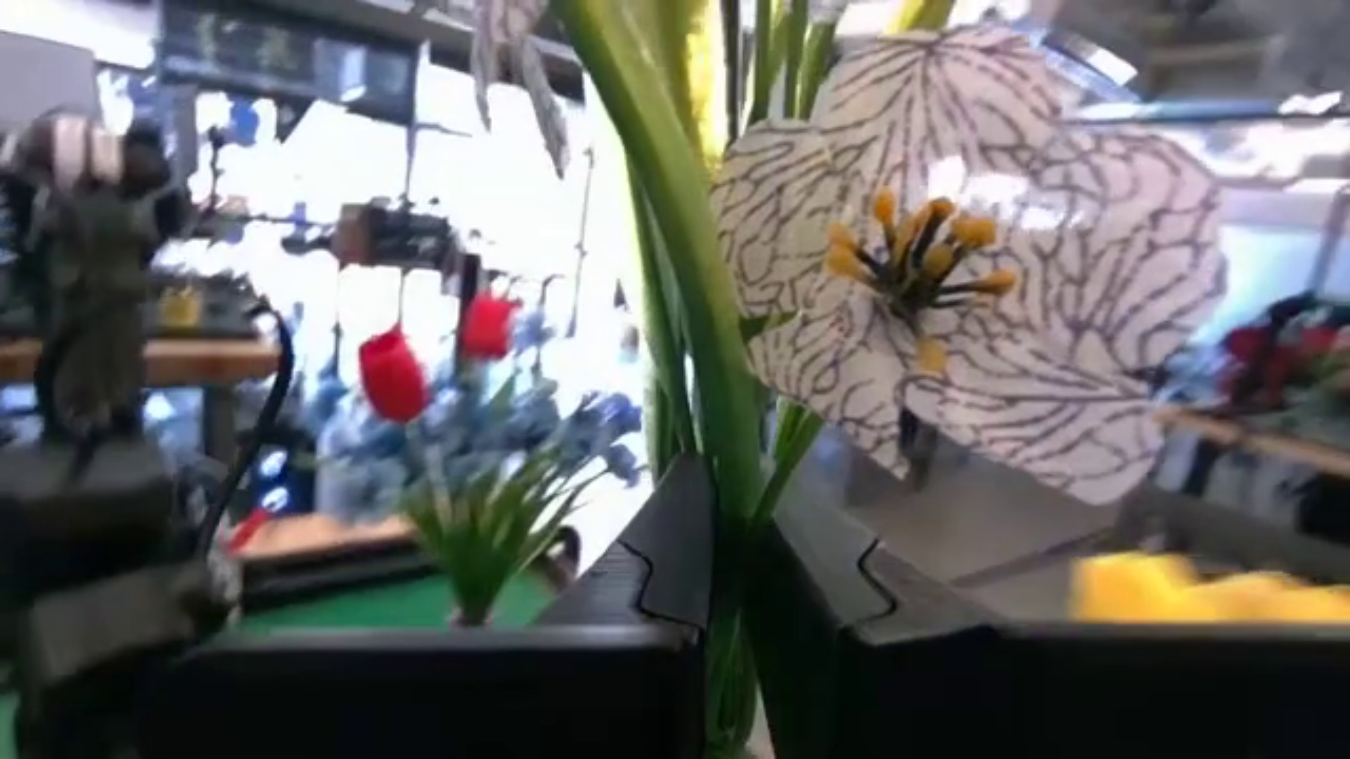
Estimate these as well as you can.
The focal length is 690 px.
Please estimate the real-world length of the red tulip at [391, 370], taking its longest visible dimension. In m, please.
Looks like 0.050m.

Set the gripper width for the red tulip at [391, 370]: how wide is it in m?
Somewhere near 0.032m.

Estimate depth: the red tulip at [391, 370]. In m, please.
It's 0.378m away.

